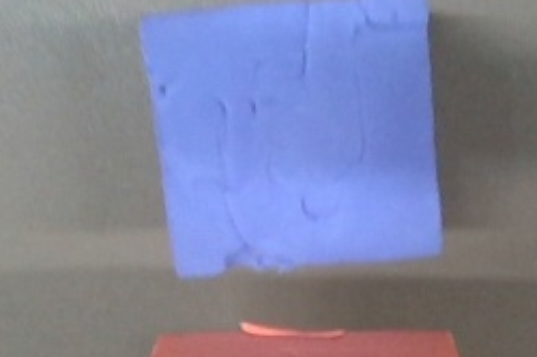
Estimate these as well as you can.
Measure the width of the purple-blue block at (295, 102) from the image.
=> Looks like 6.1cm.
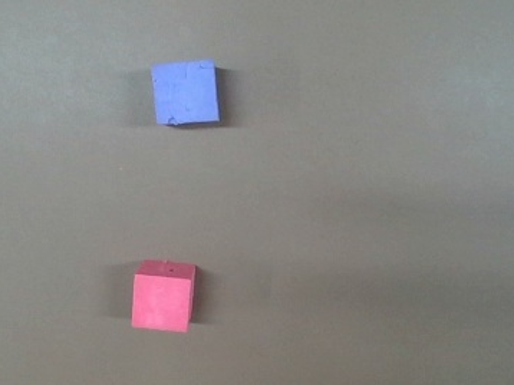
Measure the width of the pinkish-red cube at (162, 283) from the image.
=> Looks like 6.1cm.
